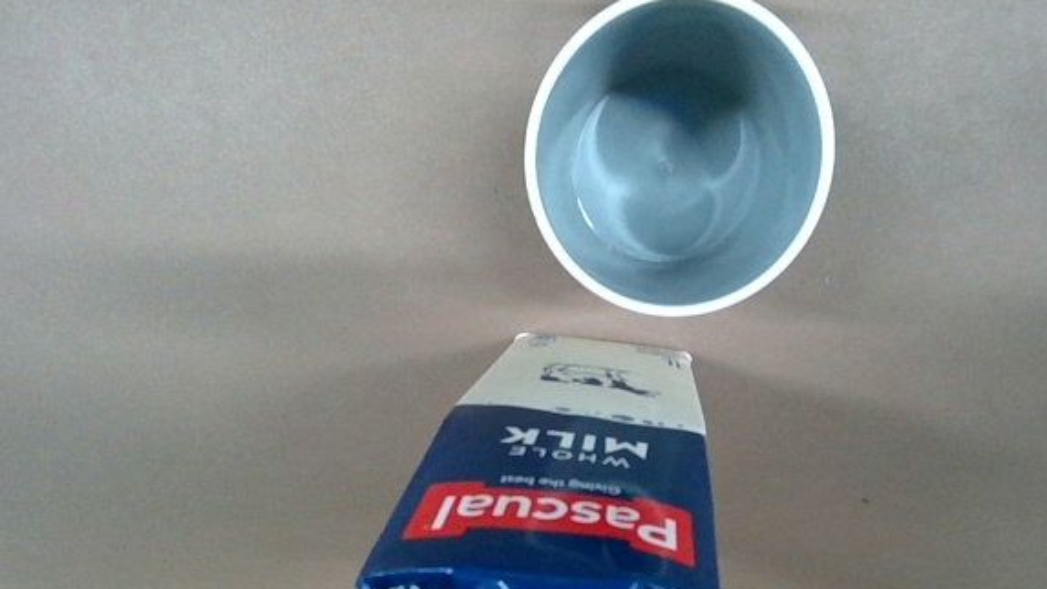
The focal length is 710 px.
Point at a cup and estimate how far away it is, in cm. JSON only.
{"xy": [680, 147], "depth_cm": 26.8}
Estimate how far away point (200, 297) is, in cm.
30.6
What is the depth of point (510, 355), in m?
0.258
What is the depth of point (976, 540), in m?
0.309
